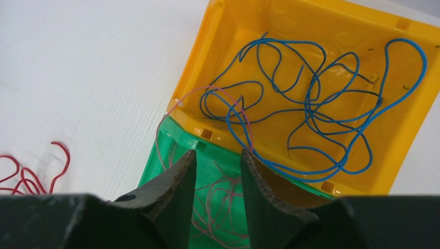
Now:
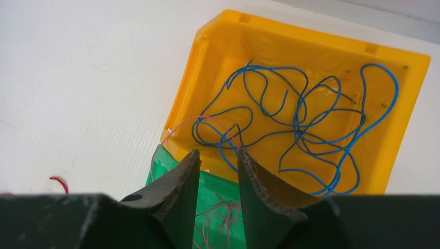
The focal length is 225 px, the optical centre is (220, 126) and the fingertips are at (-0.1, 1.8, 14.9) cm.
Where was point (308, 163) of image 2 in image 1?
[318, 142]
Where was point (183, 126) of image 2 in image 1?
[191, 96]
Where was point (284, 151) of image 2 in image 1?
[293, 128]
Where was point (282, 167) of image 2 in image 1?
[290, 145]
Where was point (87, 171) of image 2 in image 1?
[89, 138]
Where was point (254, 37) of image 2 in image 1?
[273, 7]
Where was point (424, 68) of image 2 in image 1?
out of view
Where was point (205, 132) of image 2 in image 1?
[213, 105]
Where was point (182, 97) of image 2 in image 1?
[193, 66]
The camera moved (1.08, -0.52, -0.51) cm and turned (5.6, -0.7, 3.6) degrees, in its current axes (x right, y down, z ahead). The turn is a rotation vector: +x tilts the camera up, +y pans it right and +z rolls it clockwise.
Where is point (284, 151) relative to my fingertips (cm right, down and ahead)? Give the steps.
In image 1: (293, 128)
Lens distortion: small
With the camera's turn undone = (293, 128) rotated by (-5.6, 0.7, -3.6) degrees = (297, 145)
Disparity in x = 297 - 284 = 13 px
Pixels from centre = 297 - 220 = 77 px
Depth = (focal length * move right - pixels from centre * move ahead) / disparity = (225 * 1.08 - 77 * (-0.51)) / 13 = (243 - (-39.27)) / 13 = 282.27 / 13 = 21.7 cm
Right of the camera = (x - centre x) * depth / focal length = (284 - 220) * 21.7 / 225 = 6.2 cm
Down from the camera = (y - centre y) * depth / focal length = (151 - 126) * 21.7 / 225 = 2.4 cm
From the fingertips = (right, down, depth) - fingertips = (6.2, 2.4, 21.7) - (-0.1, 1.8, 14.9) = (6.3, 0.6, 6.8) cm
Between the fingers? no
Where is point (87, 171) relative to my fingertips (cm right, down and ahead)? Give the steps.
In image 1: (89, 138)
Lens distortion: small
With the camera's turn undone = (89, 138) rotated by (-5.6, 0.7, -3.6) degrees = (93, 168)
Disparity in x = 93 - 87 = 6 px, too small to triangulate
Estimated depth ≈ 27.5 cm
Right of the camera ≈ -16.5 cm
Down from the camera ≈ 5.6 cm
From the fingertips = (right, down, depth) - fingertips = (-16.5, 5.6, 27.5) - (-0.1, 1.8, 14.9) = (-16.4, 3.8, 12.6) cm
Between the fingers? no
